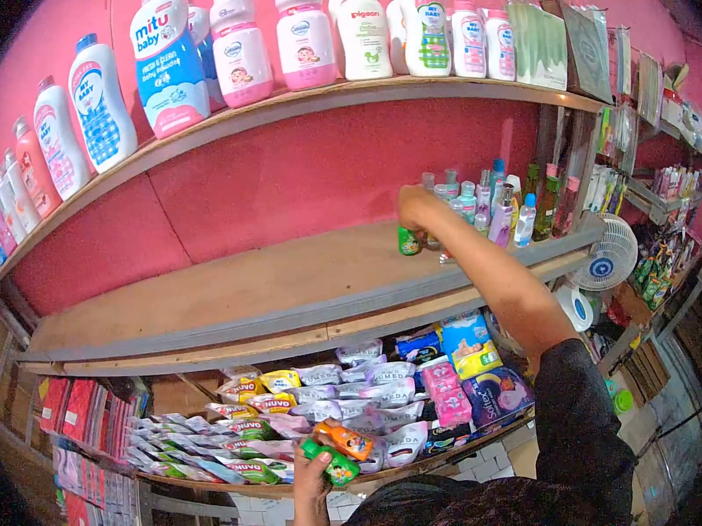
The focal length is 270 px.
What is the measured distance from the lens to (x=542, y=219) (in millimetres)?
508

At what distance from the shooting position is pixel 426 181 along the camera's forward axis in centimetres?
53.8

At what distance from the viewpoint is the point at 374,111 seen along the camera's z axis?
0.529 m

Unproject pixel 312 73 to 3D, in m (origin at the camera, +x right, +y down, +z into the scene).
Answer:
(-0.046, -0.214, 0.246)

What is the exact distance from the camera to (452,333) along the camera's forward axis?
2.218ft

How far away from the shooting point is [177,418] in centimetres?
59.7

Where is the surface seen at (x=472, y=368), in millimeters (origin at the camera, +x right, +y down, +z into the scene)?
(315, 278, 615)

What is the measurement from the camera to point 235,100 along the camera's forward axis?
0.829 feet

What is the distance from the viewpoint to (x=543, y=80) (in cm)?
28.5

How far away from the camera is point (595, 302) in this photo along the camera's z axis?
3.308 ft

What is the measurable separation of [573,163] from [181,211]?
39.31 inches

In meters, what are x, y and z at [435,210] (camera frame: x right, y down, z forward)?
(0.117, -0.073, 0.355)

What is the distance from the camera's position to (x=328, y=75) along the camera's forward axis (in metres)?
0.258
